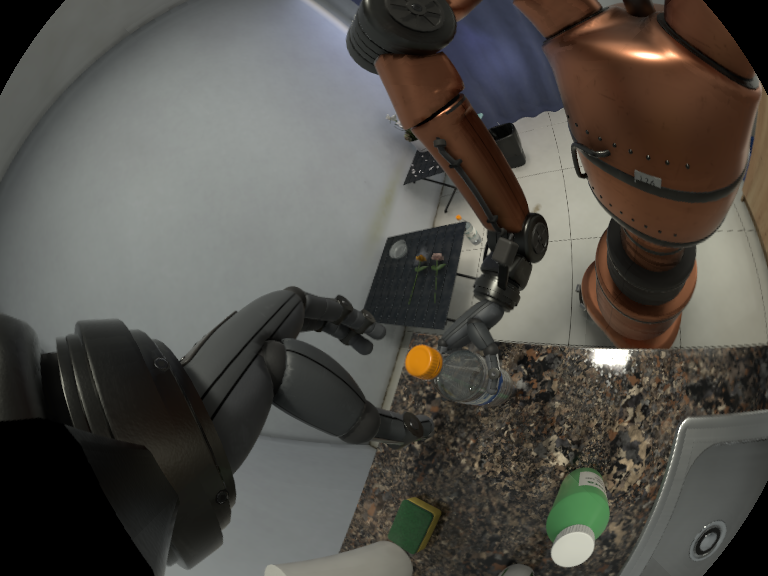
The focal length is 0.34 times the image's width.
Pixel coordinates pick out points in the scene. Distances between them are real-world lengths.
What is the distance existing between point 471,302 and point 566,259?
0.625 metres

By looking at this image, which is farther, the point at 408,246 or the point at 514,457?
the point at 408,246

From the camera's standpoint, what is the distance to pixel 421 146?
172.5cm

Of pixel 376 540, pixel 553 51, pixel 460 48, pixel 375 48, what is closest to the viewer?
pixel 375 48

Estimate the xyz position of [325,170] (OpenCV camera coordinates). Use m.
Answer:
(-0.334, -0.672, 1.351)

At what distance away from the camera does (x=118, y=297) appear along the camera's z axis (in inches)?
25.31

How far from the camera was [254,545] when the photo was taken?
0.328 meters

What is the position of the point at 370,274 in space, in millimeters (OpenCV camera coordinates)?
(-82, -82, 1572)

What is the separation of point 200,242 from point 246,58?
1142 mm

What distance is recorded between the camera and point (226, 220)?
98.7 centimetres

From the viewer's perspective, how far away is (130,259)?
26.88 inches

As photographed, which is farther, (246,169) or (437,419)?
(246,169)

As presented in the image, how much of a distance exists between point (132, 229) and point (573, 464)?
144.2cm

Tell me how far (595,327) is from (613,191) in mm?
954

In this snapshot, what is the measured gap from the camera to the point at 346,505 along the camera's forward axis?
26.76 inches

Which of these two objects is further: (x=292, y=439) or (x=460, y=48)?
(x=460, y=48)

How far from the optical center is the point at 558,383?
0.295 m

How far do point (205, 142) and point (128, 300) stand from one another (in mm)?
782

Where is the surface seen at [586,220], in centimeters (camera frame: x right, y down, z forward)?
(116.6, -38.9, 113.7)

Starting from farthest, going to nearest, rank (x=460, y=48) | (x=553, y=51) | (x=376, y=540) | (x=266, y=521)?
(x=460, y=48)
(x=266, y=521)
(x=376, y=540)
(x=553, y=51)

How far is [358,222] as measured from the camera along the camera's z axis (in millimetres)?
1515

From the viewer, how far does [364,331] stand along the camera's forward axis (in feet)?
0.546

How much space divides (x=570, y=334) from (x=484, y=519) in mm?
1067
